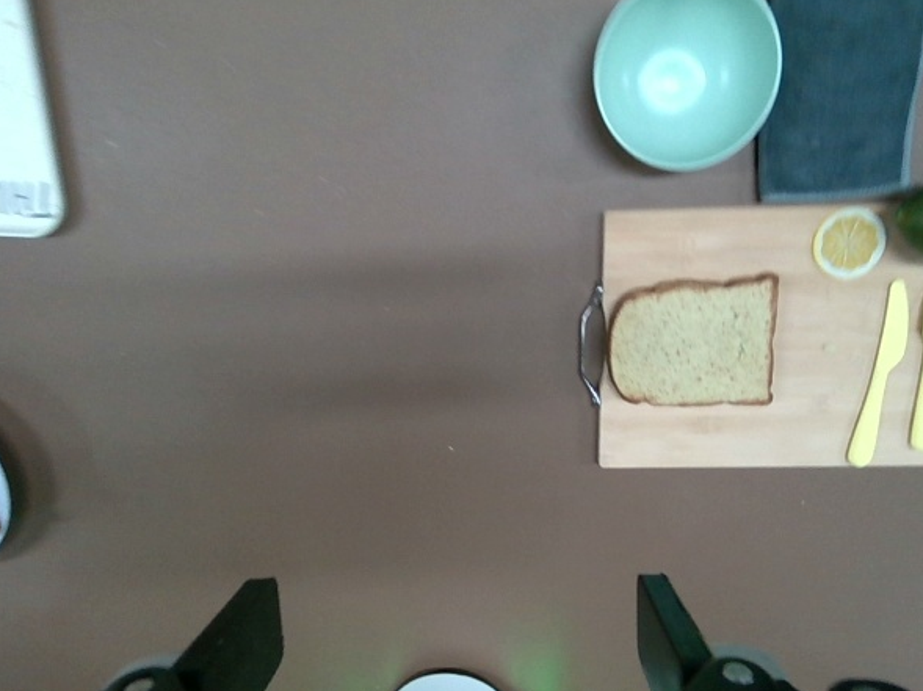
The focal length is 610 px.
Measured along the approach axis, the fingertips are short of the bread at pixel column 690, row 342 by 36 centimeters.
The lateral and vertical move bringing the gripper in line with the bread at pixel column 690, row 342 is 18 centimeters right and 4 centimeters up.
